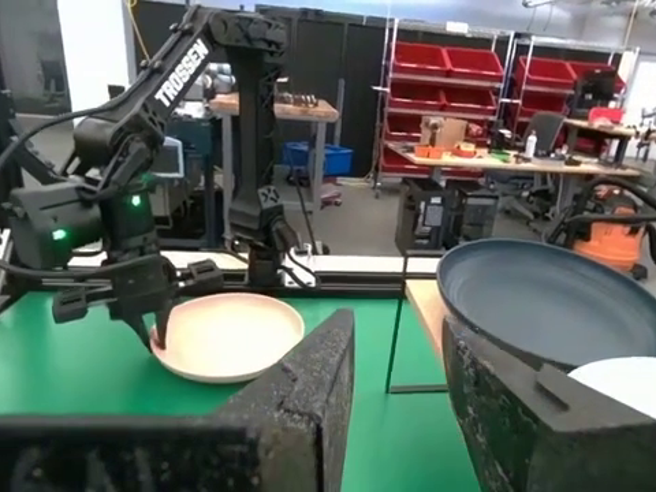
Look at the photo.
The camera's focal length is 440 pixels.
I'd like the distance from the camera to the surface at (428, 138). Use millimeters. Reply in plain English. Close to 3121 millimetres.
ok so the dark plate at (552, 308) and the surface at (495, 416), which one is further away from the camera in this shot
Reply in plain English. It's the dark plate at (552, 308).
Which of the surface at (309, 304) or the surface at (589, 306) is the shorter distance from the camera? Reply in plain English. The surface at (589, 306) is in front.
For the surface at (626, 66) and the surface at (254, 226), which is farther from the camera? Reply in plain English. The surface at (626, 66) is more distant.
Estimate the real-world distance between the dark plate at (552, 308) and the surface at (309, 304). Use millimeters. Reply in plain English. I'd say 378 millimetres.
